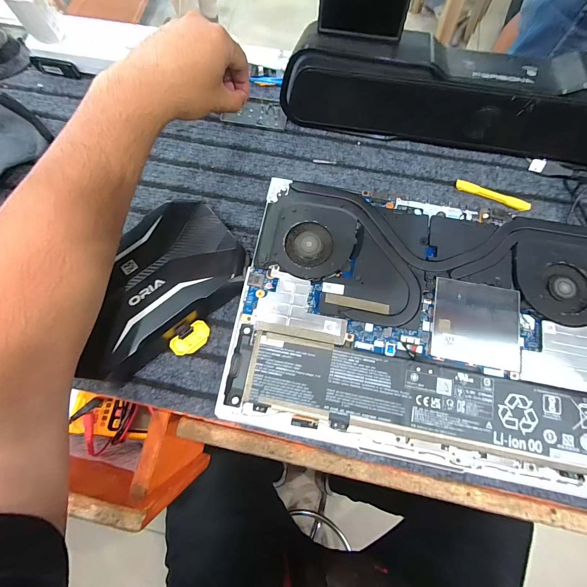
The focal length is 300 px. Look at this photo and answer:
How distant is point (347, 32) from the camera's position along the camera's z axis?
11.67 inches

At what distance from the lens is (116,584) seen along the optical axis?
0.844 m

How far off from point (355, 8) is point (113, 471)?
0.524 meters

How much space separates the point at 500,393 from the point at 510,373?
0.022 meters

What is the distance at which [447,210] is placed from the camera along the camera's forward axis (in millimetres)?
313

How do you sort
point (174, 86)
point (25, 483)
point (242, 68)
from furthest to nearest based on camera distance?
1. point (242, 68)
2. point (174, 86)
3. point (25, 483)

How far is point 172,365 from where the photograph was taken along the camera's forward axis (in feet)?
0.969

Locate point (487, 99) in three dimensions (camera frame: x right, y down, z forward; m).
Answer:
(0.193, -0.193, 0.297)

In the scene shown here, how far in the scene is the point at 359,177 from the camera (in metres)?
0.348

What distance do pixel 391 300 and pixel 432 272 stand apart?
0.166 ft

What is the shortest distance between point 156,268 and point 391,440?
26.1 cm

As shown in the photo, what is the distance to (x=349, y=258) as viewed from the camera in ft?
0.981

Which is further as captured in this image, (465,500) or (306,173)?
(306,173)

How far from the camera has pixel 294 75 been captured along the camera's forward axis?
314 mm

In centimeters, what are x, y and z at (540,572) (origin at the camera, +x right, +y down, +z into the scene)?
(72.3, 81.5, 87.3)

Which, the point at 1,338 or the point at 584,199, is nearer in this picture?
the point at 1,338

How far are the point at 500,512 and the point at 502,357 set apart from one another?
13.4 centimetres

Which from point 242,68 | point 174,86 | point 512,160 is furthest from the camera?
point 512,160

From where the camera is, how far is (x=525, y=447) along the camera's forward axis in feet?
0.824

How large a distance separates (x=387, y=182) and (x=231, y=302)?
22.4 centimetres

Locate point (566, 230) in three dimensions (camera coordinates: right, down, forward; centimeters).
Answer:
(27.6, -6.3, 30.2)

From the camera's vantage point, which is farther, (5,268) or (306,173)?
(306,173)

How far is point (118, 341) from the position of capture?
0.839ft
